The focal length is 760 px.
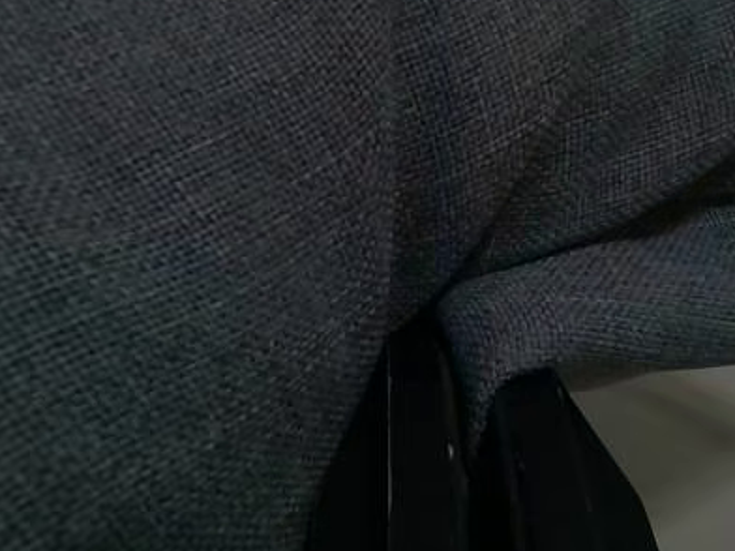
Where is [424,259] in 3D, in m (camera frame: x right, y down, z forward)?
(0.006, -0.002, 0.085)

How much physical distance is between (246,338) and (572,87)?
4.7cm

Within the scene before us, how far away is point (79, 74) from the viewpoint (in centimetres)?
6.5

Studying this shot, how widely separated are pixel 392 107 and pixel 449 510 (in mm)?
39

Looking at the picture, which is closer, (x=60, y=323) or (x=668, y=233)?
(x=60, y=323)

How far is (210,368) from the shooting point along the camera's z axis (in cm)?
6.3

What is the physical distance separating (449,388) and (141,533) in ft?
0.106

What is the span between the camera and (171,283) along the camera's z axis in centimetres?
6.3

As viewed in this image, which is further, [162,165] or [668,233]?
[668,233]

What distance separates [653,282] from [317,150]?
0.145ft

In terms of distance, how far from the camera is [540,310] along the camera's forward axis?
0.085m

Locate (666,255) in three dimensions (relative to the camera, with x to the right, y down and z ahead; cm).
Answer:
(3.7, -0.2, 9.2)

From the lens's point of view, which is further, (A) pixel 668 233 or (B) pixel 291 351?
(A) pixel 668 233

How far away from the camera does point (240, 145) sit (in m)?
0.067

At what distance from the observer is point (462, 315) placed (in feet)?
0.285

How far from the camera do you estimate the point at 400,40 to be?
76 mm

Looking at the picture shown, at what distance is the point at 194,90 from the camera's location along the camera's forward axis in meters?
0.066

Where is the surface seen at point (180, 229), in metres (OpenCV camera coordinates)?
(-0.015, -0.004, 0.064)

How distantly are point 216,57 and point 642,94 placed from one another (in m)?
0.051

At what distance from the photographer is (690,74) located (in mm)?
91
